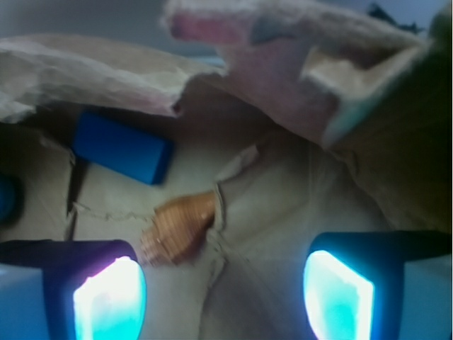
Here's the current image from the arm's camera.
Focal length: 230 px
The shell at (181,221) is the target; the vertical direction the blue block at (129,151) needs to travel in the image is down.
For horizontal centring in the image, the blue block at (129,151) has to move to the right.
